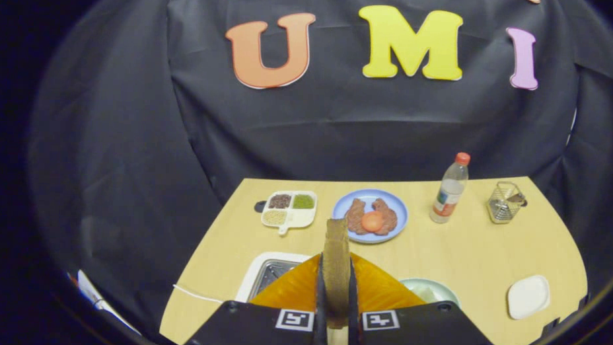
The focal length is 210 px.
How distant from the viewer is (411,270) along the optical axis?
1.272ft

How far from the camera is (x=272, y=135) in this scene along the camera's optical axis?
2.551ft

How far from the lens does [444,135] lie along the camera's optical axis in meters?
0.652

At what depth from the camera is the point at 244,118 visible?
746 mm

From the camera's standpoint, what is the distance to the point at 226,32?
0.561 m

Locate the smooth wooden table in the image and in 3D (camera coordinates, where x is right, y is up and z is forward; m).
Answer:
(481,251), at (0.426, -0.243, 0.362)

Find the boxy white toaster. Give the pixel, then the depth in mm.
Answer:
(269, 272), 299 mm

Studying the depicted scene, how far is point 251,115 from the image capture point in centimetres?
74.0

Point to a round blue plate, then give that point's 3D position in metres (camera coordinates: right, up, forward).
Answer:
[399,204], at (0.257, -0.107, 0.552)

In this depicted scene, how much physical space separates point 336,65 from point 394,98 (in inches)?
9.25

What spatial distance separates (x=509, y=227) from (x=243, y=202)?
845mm

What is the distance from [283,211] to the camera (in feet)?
1.973

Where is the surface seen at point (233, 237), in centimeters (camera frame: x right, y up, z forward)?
(-20.9, -20.6, 54.3)

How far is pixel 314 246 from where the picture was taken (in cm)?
50.1

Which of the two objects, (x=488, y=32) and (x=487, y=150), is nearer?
(x=488, y=32)

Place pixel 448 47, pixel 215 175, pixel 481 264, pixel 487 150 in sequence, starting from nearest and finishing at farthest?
pixel 481 264
pixel 448 47
pixel 487 150
pixel 215 175

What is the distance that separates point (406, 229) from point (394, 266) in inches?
5.30

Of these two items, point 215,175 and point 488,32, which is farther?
point 215,175

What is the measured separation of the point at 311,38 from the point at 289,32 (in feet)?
0.263

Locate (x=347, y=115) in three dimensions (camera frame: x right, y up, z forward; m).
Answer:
(0.136, 0.224, 0.701)
